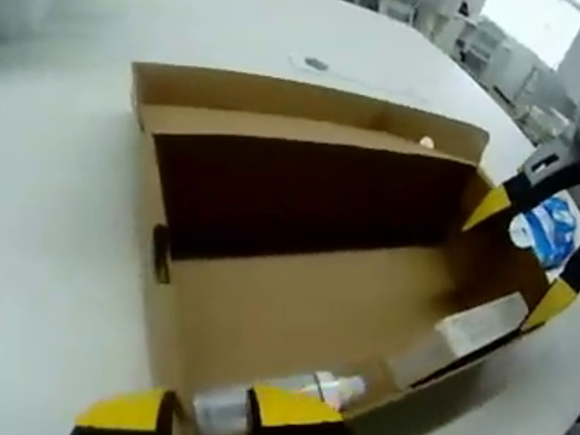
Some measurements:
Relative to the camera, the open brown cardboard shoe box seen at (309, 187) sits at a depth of 25 cm.
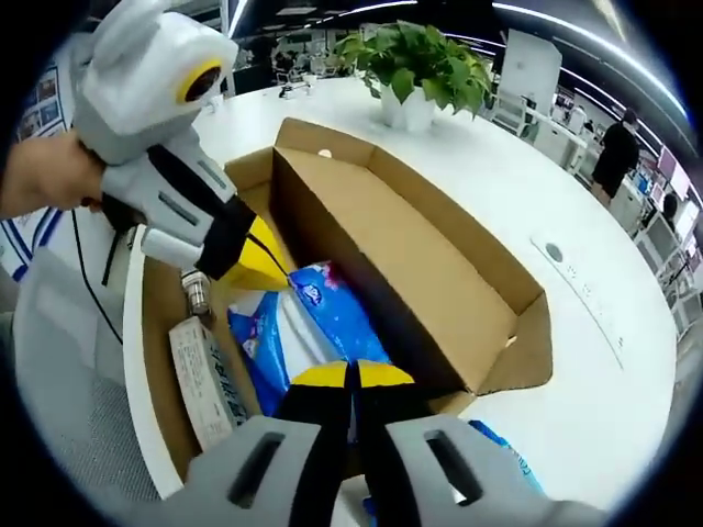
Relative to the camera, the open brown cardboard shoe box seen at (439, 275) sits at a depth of 17 cm.
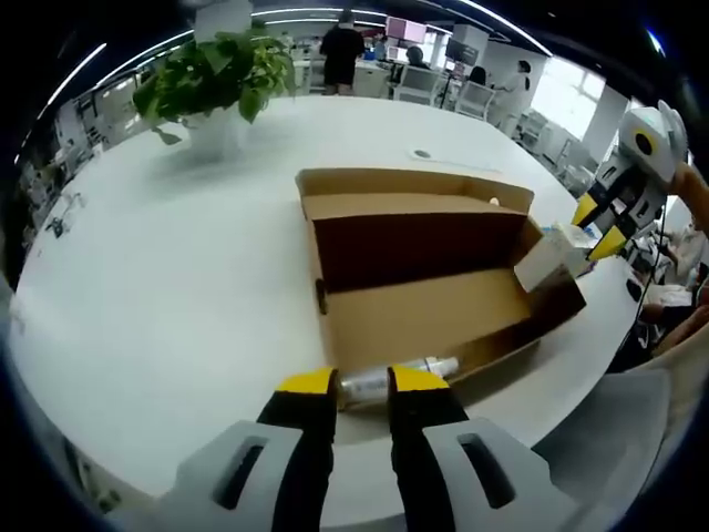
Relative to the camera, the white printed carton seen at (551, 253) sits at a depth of 14 cm.
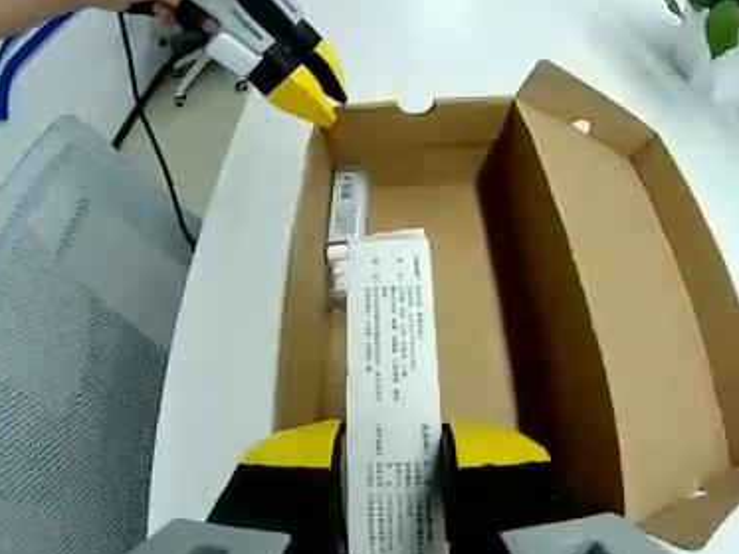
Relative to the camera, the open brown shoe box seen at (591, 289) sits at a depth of 20 cm.
